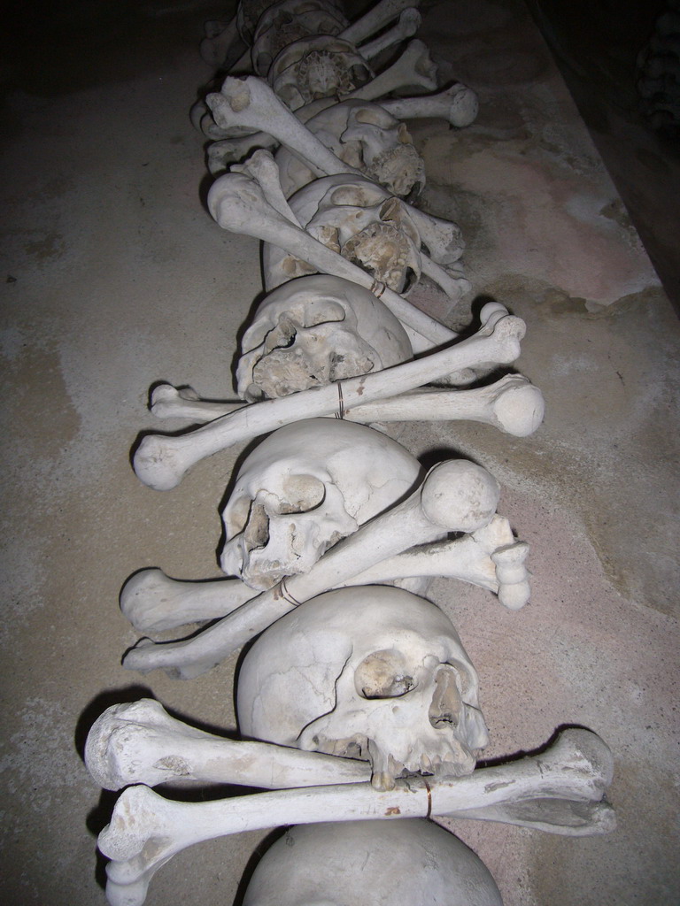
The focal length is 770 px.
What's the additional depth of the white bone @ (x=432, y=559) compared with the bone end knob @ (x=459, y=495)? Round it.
8 cm
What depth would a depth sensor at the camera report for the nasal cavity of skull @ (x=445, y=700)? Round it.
50 cm
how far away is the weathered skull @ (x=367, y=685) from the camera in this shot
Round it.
51 cm
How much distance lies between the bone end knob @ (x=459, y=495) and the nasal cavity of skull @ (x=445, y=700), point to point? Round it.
14 cm
